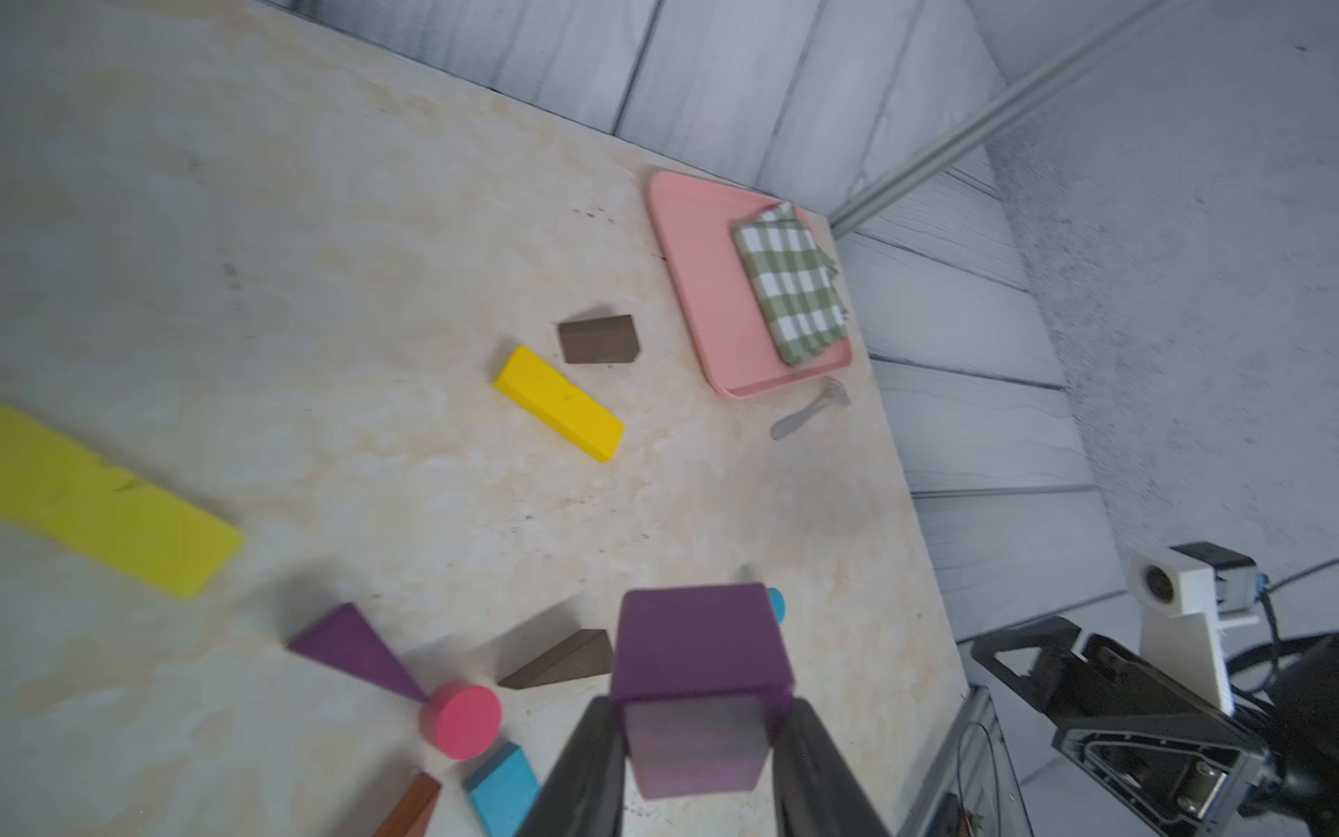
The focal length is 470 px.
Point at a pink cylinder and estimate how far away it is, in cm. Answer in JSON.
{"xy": [462, 713], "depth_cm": 22.2}
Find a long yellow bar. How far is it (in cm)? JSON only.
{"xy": [532, 381], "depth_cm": 30.4}
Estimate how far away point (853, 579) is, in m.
0.54
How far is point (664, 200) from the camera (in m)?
0.46
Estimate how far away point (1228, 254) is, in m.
0.50
